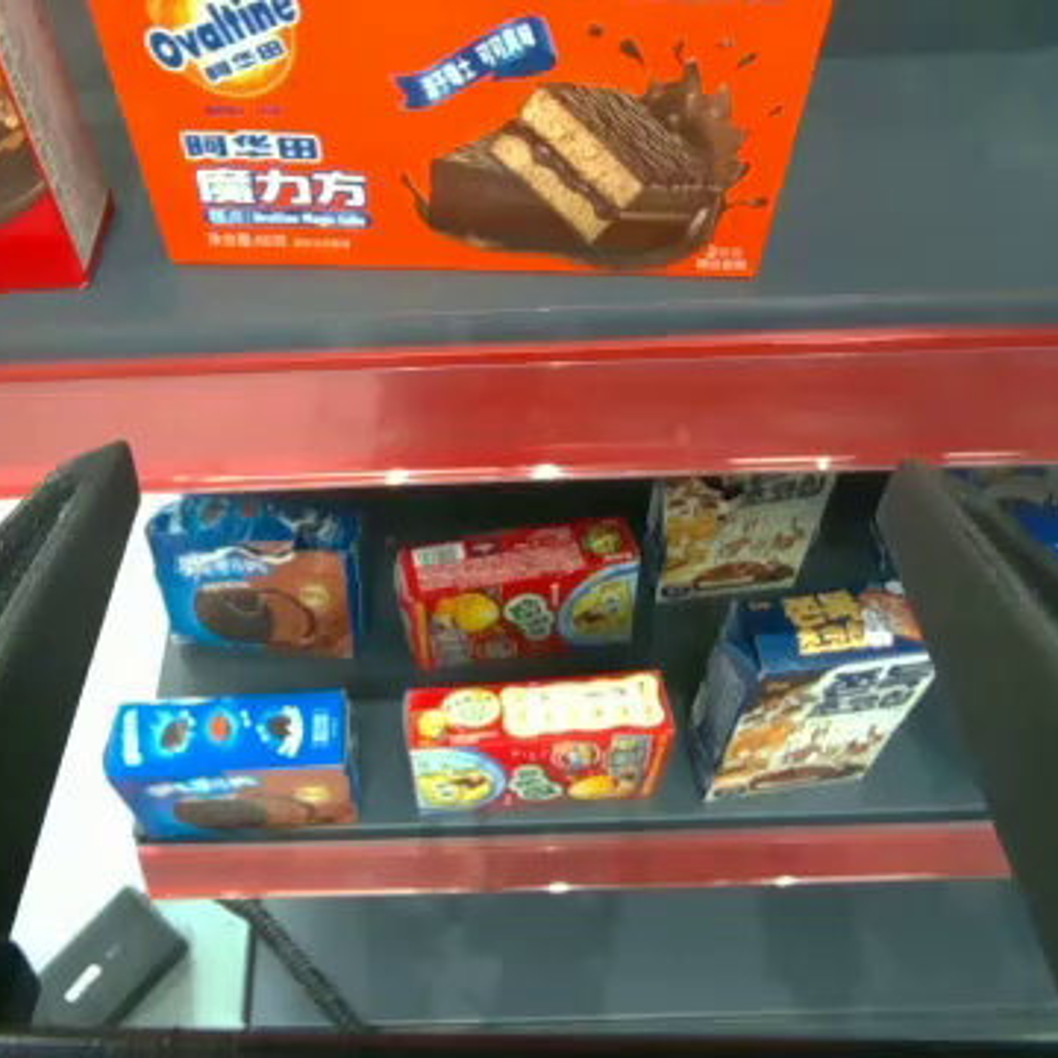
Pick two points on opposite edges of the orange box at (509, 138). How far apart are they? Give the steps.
Physical size ≈ 15.1 cm
Opposite edges: (133, 138), (794, 138)
Size in the image = 794 - 133 = 661 px
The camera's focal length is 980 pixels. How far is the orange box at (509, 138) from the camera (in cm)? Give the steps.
Distance = focal length · physical size / size in the image = 980 · 15.1 / 661 = 22.4 cm
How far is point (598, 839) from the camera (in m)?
0.576
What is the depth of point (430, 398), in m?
0.247
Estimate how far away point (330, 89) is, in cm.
21.3
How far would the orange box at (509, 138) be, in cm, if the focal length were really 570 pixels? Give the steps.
Distance = focal length · physical size / size in the image = 570 · 15.1 / 661 = 13.0 cm
